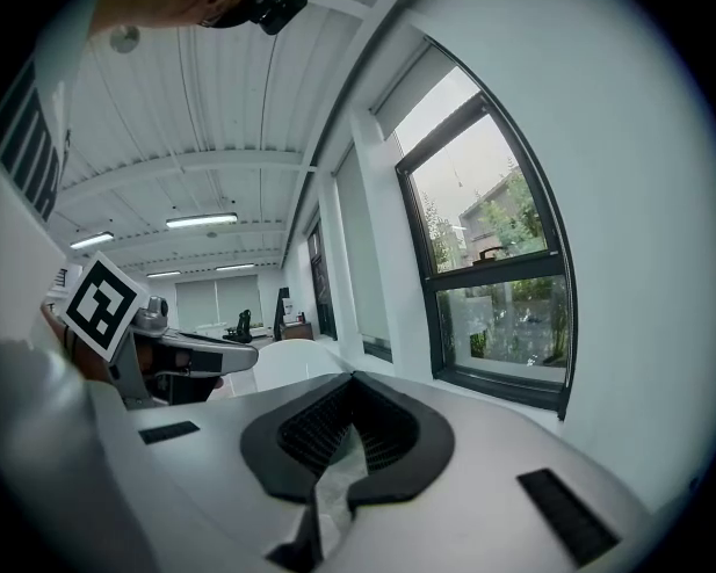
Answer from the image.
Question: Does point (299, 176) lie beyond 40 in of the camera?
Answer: yes

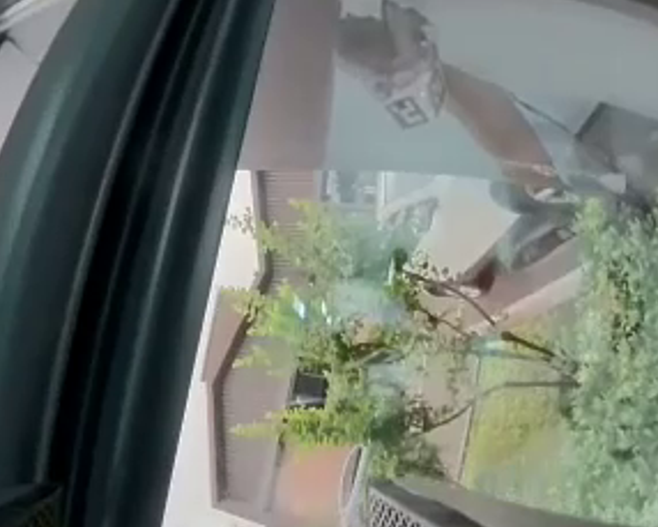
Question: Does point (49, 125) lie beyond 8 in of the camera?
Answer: no

